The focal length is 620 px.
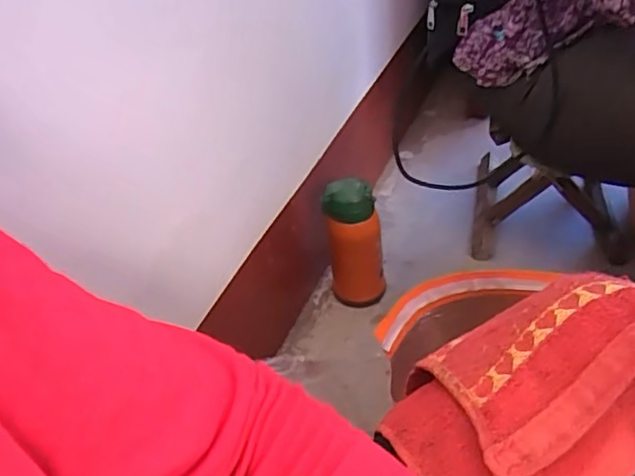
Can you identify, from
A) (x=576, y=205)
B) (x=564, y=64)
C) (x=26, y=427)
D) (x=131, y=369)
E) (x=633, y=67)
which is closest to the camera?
(x=26, y=427)

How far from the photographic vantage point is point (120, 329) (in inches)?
10.41

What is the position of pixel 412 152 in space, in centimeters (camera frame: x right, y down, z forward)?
(19.4, -17.6, 126.7)

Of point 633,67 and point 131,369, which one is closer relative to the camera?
point 131,369

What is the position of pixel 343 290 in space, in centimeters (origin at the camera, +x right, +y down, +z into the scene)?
(4.1, 8.3, 97.5)

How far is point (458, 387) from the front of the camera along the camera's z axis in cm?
34.3

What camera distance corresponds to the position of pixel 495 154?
1.153 metres

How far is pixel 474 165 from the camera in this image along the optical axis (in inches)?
46.65

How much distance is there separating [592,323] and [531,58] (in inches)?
18.95

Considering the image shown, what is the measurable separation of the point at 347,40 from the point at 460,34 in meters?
0.243

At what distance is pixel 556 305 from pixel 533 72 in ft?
1.491

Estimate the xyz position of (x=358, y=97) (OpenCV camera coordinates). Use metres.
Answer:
(0.071, -0.244, 1.072)

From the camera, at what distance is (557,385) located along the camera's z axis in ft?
1.018

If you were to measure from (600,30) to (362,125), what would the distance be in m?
0.555

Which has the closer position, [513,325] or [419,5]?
[513,325]

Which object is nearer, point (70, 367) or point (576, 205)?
point (70, 367)

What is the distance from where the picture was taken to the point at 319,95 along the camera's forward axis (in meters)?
1.092

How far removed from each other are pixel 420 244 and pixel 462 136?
0.325 metres

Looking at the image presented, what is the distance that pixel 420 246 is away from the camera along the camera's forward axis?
1025 mm

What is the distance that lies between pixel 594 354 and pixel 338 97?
0.828 metres

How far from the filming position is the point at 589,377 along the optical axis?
303mm

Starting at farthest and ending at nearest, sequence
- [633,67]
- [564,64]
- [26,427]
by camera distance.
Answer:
[564,64] > [633,67] > [26,427]

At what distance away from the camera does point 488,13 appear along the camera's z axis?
2.434 ft
